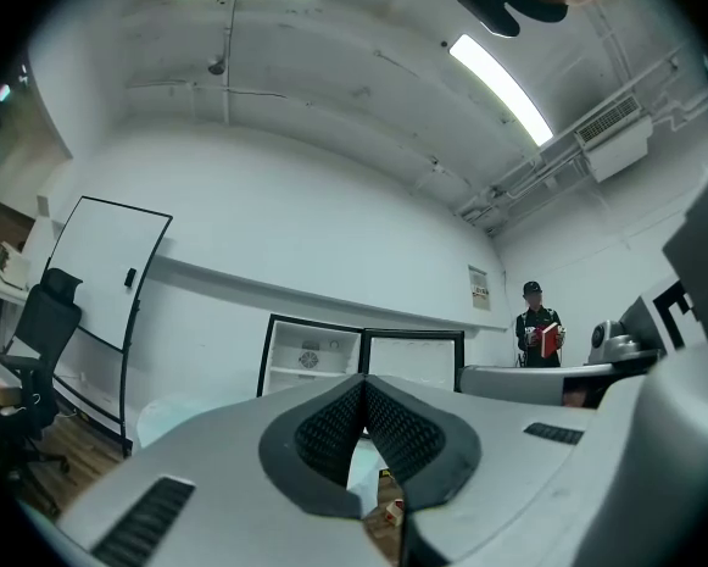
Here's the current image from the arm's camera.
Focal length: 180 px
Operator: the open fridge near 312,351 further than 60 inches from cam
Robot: No.
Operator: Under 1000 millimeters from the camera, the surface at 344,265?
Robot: No.
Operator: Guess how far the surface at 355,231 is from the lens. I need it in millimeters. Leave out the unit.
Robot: 1530
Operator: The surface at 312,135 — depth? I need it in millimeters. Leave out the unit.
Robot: 1582
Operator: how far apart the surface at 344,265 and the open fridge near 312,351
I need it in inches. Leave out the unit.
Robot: 28.1
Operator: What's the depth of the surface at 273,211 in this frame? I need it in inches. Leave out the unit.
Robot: 51.7
